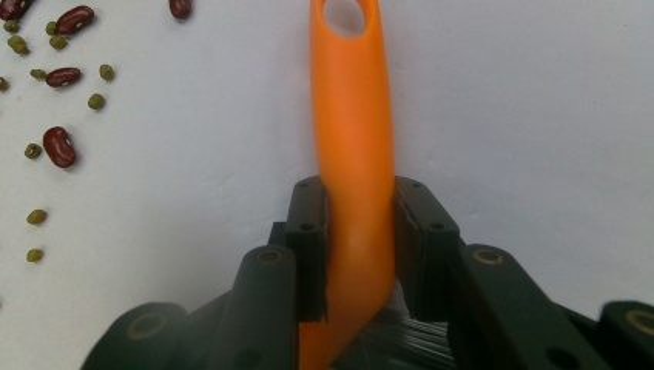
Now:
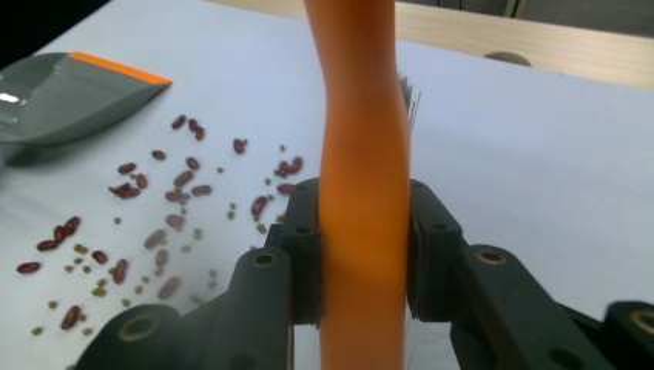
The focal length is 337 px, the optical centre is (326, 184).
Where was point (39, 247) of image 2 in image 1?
out of view
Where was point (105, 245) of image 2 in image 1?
out of view
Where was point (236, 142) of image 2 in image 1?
out of view
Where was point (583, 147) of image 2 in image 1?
out of view
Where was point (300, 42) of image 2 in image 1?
out of view
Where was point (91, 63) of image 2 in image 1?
out of view
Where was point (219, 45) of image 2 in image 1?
out of view
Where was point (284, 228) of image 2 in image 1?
on the gripper
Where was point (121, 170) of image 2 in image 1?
out of view
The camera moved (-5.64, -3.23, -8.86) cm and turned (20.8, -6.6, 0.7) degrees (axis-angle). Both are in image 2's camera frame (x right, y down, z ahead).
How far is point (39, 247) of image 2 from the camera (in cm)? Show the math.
In image 1: out of view, so can't triangulate
Estimated depth ≈ 26.1 cm
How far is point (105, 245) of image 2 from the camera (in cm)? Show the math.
In image 1: out of view, so can't triangulate
Estimated depth ≈ 25.4 cm
